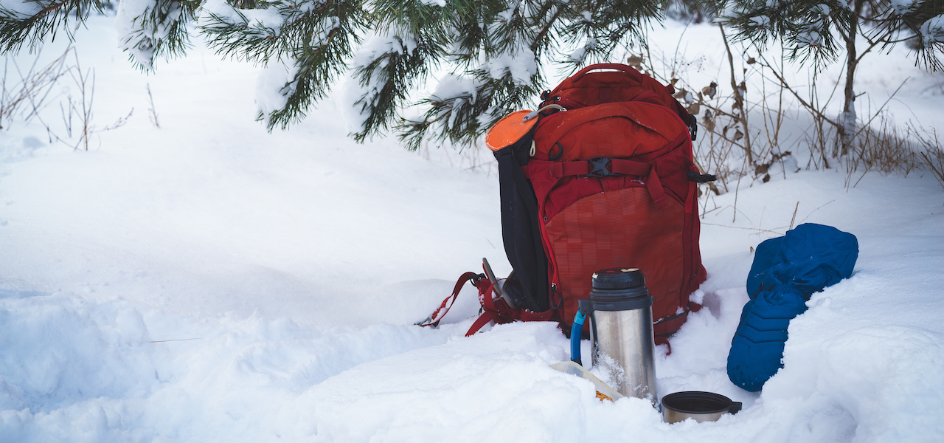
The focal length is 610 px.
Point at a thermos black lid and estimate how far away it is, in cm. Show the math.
Position in the image: (619, 290)
Endpoints: (591, 289), (647, 291)
Size in pixels = sqrt((647 - 591)**2 + (291 - 289)**2) = 56 px
True size ~ 9.8 cm
Distance from the camera = focal length * true size / size in pixels = 610 * 9.8 / 56 = 106.8 cm
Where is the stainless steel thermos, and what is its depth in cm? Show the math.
Position in the image: (623, 330)
Endpoints: (610, 269), (637, 396)
Size in pixels = sqrt((637 - 610)**2 + (396 - 269)**2) = 130 px
True size ~ 23.0 cm
Distance from the camera = focal length * true size / size in pixels = 610 * 23.0 / 130 = 107.9 cm
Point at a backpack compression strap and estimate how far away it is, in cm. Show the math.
Position in the image: (614, 170)
Endpoints: (552, 165), (661, 182)
Size in pixels = sqrt((661 - 552)**2 + (182 - 165)**2) = 110 px
True size ~ 23.7 cm
Distance from the camera = focal length * true size / size in pixels = 610 * 23.7 / 110 = 131.4 cm
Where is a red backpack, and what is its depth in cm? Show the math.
Position in the image: (594, 198)
Endpoints: (546, 320), (644, 75)
Size in pixels = sqrt((644 - 546)**2 + (320 - 75)**2) = 264 px
True size ~ 58.0 cm
Distance from the camera = focal length * true size / size in pixels = 610 * 58.0 / 264 = 134.0 cm
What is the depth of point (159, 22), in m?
1.36
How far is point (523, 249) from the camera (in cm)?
139.5
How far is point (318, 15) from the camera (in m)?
1.45
